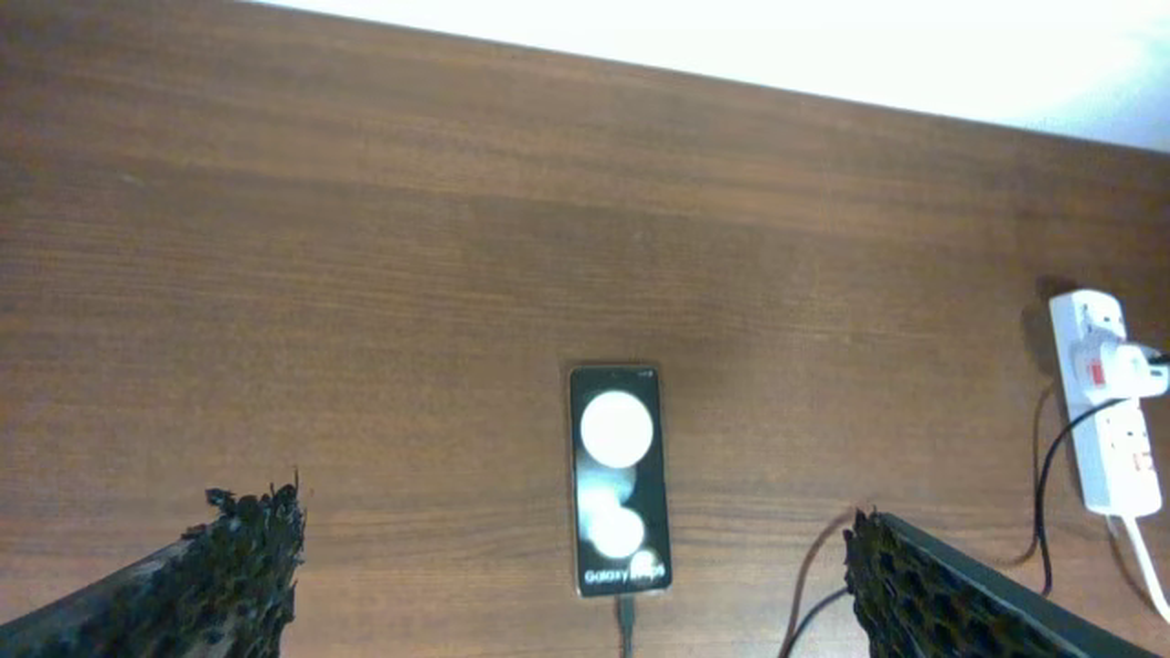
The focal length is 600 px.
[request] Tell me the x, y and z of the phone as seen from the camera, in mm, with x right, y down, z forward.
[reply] [25, 94, 446]
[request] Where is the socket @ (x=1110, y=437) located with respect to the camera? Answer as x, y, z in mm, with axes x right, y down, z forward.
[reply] [476, 98, 533]
